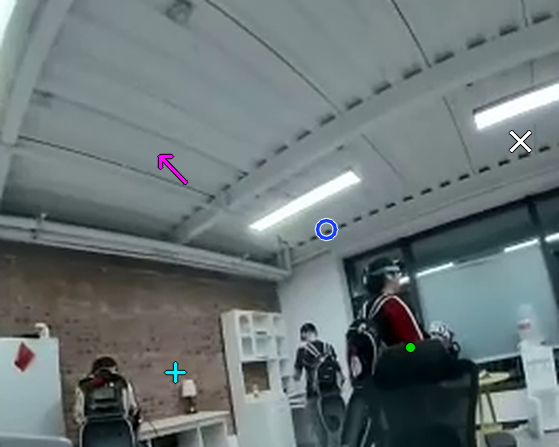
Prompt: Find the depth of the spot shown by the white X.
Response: About 2.97 metres

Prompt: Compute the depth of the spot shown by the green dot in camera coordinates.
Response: About 1.22 metres

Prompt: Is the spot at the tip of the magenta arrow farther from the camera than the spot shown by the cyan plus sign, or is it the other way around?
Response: The spot shown by the cyan plus sign

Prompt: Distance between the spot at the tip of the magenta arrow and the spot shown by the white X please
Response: About 3.45 metres

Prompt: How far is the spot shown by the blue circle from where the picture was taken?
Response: About 4.49 metres

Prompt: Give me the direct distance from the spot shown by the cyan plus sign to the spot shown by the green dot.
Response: About 2.79 metres

